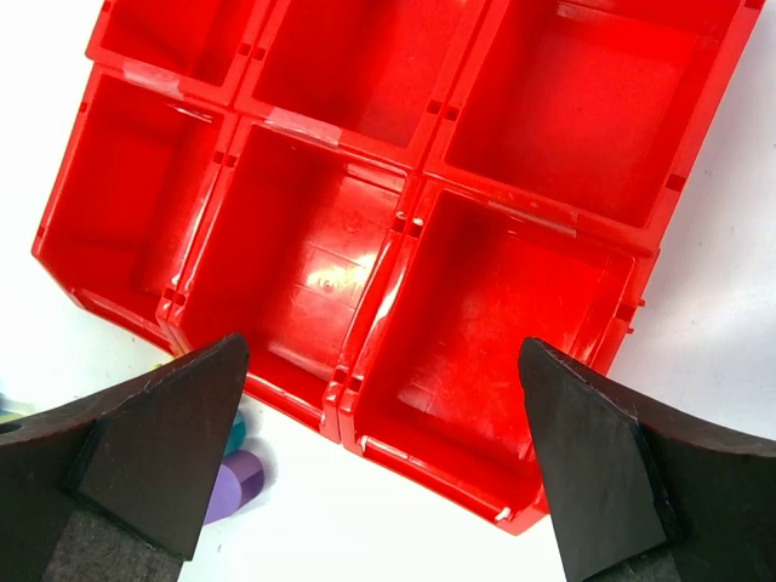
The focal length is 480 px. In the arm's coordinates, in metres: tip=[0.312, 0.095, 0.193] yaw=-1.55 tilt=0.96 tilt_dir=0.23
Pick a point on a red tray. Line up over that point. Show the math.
Red tray: pixel (389, 190)
Spot straight below the gripper: (467, 331)
Error right in the image: about -0.053 m
Error up in the image: about 0.097 m
Image right, in the arm's axes = (cos(yaw), sin(yaw)) = (cos(-1.55), sin(-1.55)) = (0.021, -1.000)
Image up, in the arm's axes = (-sin(yaw), cos(yaw)) = (1.000, 0.021)
Move = error right * image right + error up * image up = -0.053 * (0.021, -1.000) + 0.097 * (1.000, 0.021) = (0.096, 0.055) m
New position = tip + move = (0.312, 0.095) + (0.096, 0.055) = (0.408, 0.150) m
Distance to move = sqrt(0.096^2 + 0.055^2) = 0.111 m
Lined up before the move (within 0.02 m)? 0.111 >= 0.02, so no
